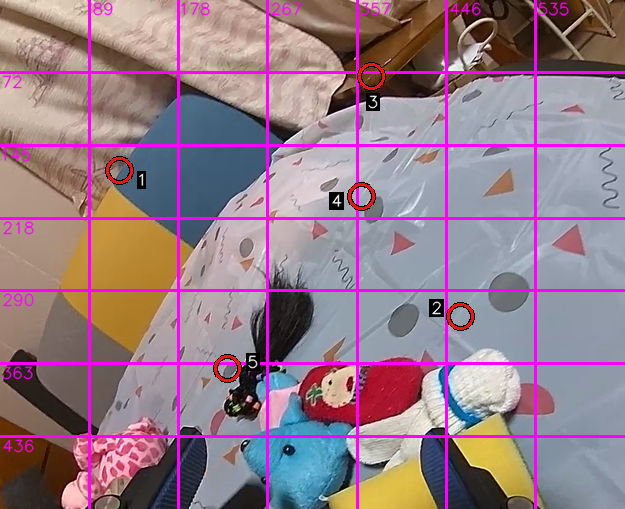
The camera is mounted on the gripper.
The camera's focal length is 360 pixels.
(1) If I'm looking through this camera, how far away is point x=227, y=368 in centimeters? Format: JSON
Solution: {"answer_cm": 45.4}
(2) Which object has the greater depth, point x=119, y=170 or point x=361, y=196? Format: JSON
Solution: {"answer": "point x=119, y=170"}
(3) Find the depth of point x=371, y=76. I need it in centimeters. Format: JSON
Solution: {"answer_cm": 72.3}
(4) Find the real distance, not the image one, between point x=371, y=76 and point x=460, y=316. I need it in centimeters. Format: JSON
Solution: {"answer_cm": 65.5}
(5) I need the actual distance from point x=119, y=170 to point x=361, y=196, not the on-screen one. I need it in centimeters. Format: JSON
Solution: {"answer_cm": 93.9}
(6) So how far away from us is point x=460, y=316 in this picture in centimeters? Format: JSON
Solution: {"answer_cm": 23.9}
